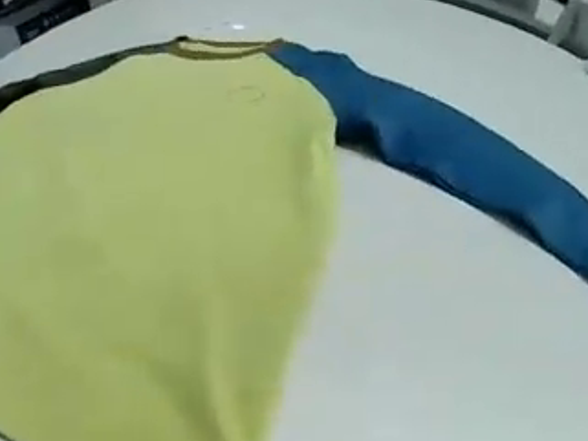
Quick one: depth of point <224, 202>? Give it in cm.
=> Roughly 21.2 cm from the viewpoint.
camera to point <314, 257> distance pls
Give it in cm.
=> The depth is 18.5 cm.
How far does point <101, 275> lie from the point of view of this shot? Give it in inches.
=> I'd estimate 6.7 in.
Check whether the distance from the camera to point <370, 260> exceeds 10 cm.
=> yes
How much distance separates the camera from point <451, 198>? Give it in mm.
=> Maybe 233 mm.
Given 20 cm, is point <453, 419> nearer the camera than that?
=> yes
